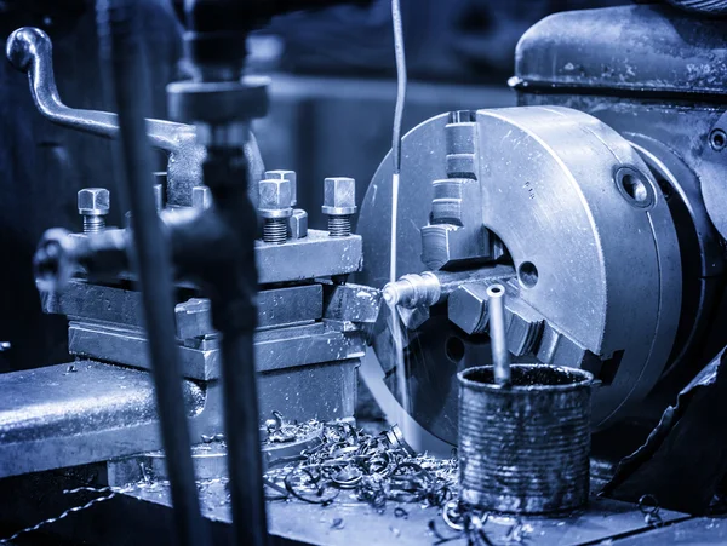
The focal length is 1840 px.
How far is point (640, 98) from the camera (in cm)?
150.9
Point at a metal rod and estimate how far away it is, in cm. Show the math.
Position in the image: (498, 334)
Opposite edges: (494, 285), (502, 385)
Span in the image = √((502 − 494)² + (385 − 285)²) = 100 px
Physical span ≈ 6.6 cm
Distance = focal length × physical span ÷ span in the image = 1840 × 6.6 ÷ 100 = 121.4 cm
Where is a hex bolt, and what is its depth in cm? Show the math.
Position in the image: (275, 208)
Opposite edges: (275, 179), (275, 243)
Span in the image = 243 − 179 = 64 px
Physical span ≈ 4.9 cm
Distance = focal length × physical span ÷ span in the image = 1840 × 4.9 ÷ 64 = 140.9 cm
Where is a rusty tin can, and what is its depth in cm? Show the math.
Position in the image: (525, 438)
Opposite edges: (520, 512), (530, 365)
Span in the image = √((530 − 520)² + (512 − 365)²) = 147 px
Physical span ≈ 9.7 cm
Distance = focal length × physical span ÷ span in the image = 1840 × 9.7 ÷ 147 = 121.4 cm
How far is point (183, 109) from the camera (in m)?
0.992
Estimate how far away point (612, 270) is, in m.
1.325
